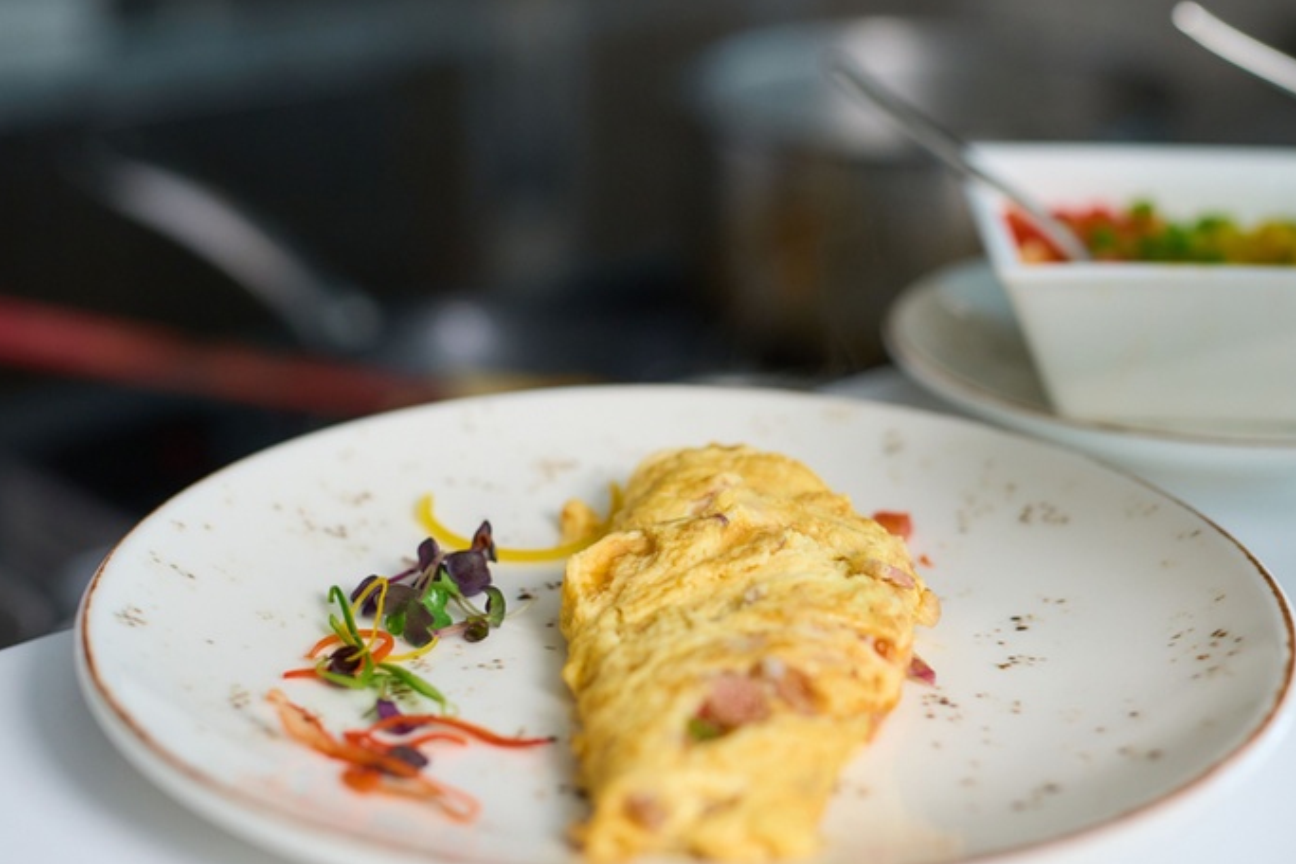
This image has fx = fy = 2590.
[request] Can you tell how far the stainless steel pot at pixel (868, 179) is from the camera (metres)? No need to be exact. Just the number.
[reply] 1.22
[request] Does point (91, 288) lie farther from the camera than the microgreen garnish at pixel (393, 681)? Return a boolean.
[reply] True
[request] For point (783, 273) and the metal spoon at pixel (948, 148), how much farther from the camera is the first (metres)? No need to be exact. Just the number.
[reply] 0.53
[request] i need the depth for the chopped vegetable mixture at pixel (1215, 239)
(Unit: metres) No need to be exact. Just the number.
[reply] 0.77
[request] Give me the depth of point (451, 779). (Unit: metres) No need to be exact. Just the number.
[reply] 0.56
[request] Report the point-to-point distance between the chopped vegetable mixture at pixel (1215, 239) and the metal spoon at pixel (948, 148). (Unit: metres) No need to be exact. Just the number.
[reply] 0.08
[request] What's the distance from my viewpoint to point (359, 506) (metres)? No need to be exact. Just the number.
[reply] 0.66
